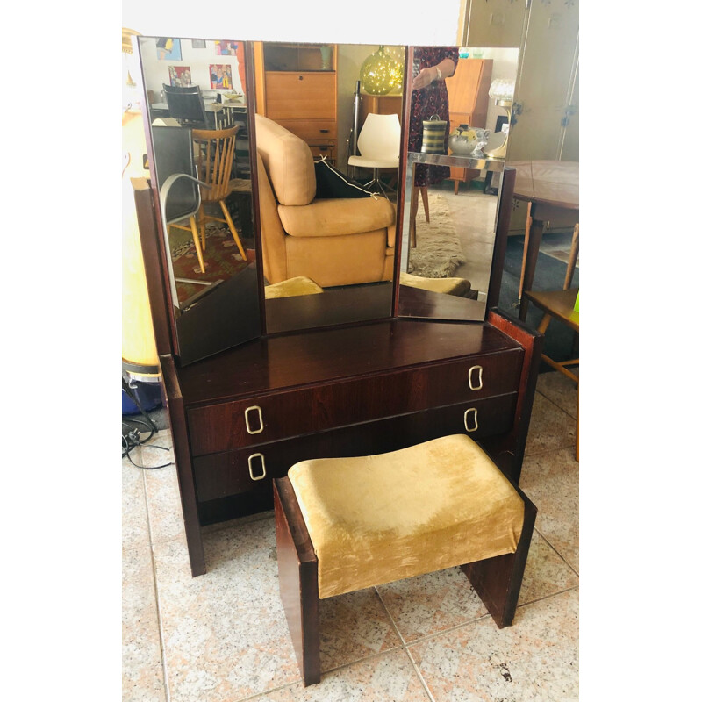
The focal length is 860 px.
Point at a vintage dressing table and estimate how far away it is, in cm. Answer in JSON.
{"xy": [325, 366], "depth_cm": 205.0}
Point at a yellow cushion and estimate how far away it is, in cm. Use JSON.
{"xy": [405, 512], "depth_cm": 177.1}
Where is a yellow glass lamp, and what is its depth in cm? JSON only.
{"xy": [130, 239], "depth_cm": 230.3}
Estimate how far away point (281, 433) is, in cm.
199.8
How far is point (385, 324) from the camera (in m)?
2.277
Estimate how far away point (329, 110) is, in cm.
198.2
